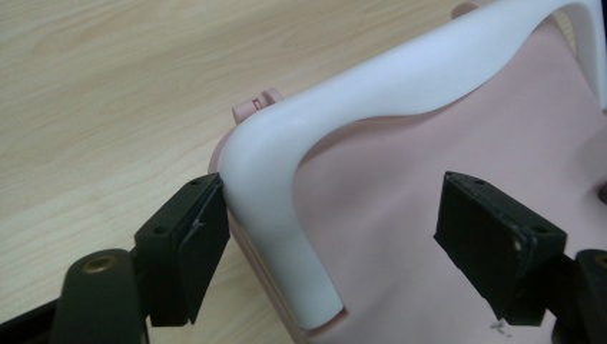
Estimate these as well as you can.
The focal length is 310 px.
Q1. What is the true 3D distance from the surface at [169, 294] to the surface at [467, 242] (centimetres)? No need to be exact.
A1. 8 cm

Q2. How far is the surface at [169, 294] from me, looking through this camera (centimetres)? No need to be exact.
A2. 7 cm

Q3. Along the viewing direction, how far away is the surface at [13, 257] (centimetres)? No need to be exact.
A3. 21 cm

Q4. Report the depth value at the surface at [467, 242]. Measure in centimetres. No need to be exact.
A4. 8 cm

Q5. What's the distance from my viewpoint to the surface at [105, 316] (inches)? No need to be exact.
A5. 2 in

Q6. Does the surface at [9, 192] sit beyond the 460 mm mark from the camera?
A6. no

